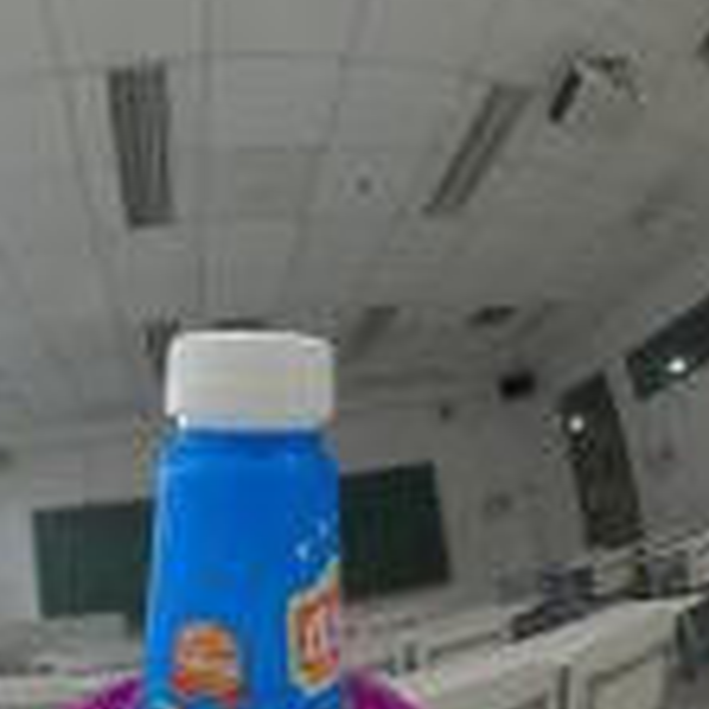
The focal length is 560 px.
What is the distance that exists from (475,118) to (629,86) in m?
0.94

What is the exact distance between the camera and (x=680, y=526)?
506.7 cm

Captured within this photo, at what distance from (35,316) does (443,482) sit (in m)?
5.05

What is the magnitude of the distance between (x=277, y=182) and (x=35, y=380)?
2.75m

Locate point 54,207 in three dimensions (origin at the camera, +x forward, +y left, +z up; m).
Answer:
(2.515, 1.475, 0.820)

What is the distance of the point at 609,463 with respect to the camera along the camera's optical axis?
611.7cm

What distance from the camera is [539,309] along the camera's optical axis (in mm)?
5219

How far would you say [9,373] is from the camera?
387.2 centimetres

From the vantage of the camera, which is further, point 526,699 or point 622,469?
point 622,469

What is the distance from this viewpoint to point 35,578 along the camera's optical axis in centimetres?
484.6

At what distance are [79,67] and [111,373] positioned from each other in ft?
9.95

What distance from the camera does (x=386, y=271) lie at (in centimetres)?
401.6

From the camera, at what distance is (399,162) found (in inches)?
117.42

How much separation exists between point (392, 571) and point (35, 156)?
545.4cm

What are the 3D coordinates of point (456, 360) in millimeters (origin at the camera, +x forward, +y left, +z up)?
(6012, -1113, -39)

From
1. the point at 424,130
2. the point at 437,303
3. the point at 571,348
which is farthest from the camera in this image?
the point at 571,348

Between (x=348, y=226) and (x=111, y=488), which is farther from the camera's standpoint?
(x=111, y=488)

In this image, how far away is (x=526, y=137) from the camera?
293.0 centimetres

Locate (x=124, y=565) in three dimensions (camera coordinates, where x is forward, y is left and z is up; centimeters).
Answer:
(516.4, 235.7, -216.4)

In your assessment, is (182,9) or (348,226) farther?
(348,226)

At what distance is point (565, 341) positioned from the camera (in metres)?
6.21

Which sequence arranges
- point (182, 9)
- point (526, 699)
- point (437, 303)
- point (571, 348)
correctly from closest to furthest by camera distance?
point (526, 699), point (182, 9), point (437, 303), point (571, 348)

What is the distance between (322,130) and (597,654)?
8.086ft
